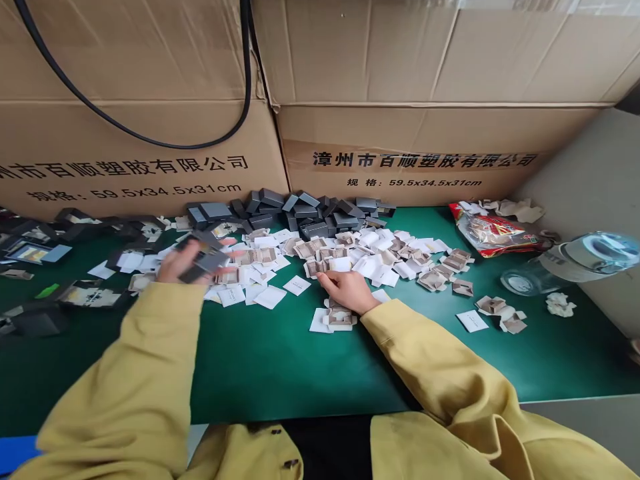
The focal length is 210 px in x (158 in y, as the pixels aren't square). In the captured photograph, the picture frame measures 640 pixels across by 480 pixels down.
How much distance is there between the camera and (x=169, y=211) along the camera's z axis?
21.35 inches

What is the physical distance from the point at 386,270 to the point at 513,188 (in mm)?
465

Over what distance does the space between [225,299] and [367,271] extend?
10.84 inches

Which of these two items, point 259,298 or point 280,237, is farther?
point 280,237

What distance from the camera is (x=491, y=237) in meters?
0.474

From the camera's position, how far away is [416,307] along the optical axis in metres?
0.393

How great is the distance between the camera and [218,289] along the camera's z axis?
1.347ft

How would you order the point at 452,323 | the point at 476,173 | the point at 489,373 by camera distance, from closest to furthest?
the point at 489,373 < the point at 452,323 < the point at 476,173

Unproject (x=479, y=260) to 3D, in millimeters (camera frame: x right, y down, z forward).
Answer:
(355, 60, 448)

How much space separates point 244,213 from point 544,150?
0.669 meters

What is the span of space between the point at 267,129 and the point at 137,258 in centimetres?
42.1

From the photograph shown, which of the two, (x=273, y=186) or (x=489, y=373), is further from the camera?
(x=273, y=186)

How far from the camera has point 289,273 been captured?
445 mm

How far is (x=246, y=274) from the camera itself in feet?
1.389

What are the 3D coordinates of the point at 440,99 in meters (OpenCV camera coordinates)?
(0.188, -0.290, 0.320)

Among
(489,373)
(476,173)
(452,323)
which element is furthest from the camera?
(476,173)

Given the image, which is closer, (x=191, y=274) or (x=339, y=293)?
(x=191, y=274)

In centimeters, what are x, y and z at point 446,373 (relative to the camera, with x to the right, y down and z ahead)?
(15.7, 21.9, 25.1)

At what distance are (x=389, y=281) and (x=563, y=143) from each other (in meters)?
0.520

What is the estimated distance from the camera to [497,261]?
17.52 inches

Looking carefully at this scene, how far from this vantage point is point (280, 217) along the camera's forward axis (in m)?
0.548

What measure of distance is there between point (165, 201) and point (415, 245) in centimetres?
57.7

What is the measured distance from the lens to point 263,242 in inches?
18.40
